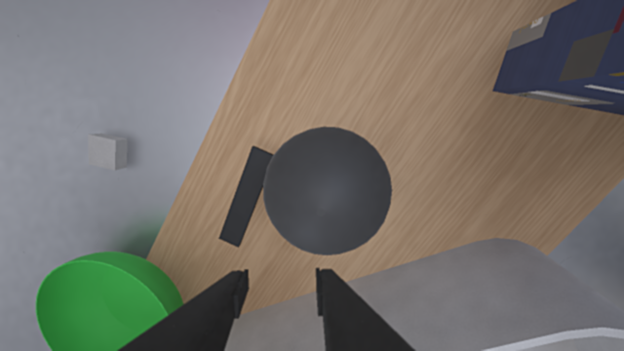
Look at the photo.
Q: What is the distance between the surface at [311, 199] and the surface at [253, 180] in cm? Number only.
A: 8.8
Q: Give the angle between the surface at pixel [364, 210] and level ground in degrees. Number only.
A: 35
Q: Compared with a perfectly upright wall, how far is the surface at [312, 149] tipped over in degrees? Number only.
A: 40
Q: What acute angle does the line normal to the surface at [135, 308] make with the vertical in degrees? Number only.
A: 0
